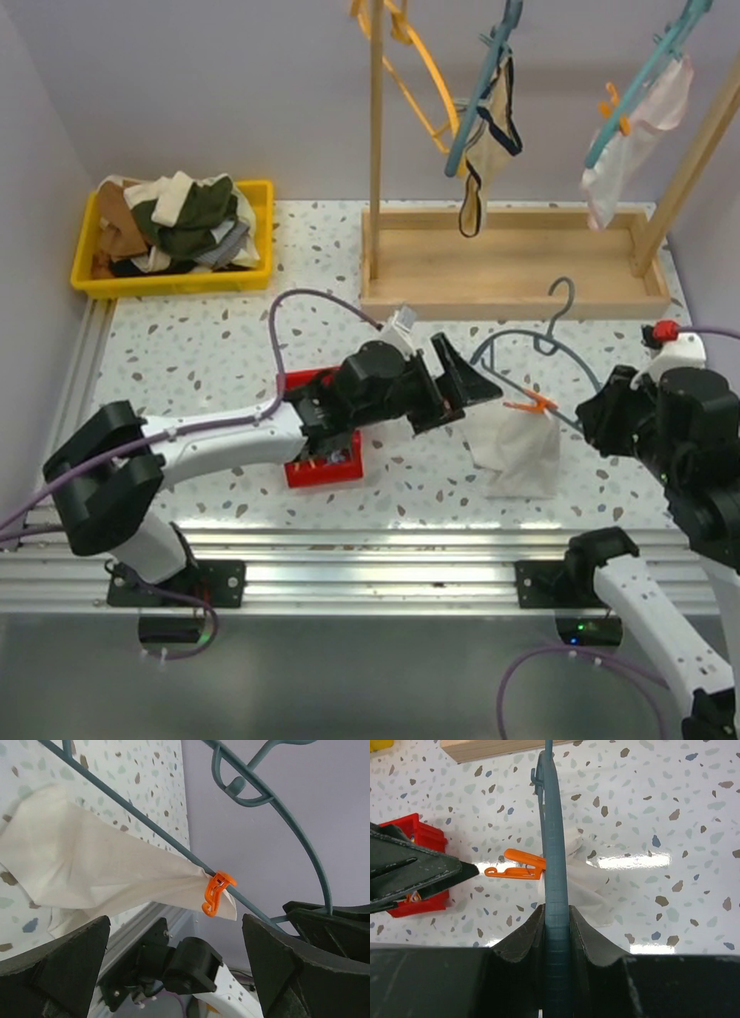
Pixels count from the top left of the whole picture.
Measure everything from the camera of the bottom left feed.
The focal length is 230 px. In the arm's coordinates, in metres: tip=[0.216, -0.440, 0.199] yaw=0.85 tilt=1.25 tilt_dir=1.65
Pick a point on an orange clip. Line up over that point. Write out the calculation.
Orange clip: pixel (215, 894)
Where the gripper would land: (10, 896)
Error right in the image ~ 0.068 m
Error up in the image ~ 0.007 m
Image right, in the arm's axes = (cos(yaw), sin(yaw)) = (cos(0.85), sin(0.85)) = (0.660, 0.751)
Image up, in the arm's axes = (-sin(yaw), cos(yaw)) = (-0.751, 0.660)
Move = error right * image right + error up * image up = 0.068 * (0.660, 0.751) + 0.007 * (-0.751, 0.660) = (0.040, 0.056) m
Target = tip + move = (0.216, -0.440) + (0.040, 0.056) = (0.256, -0.384) m
Length of the move = sqrt(0.040**2 + 0.056**2) = 0.069 m
Lined up already (within 0.02 m)? 0.069 >= 0.02, so no
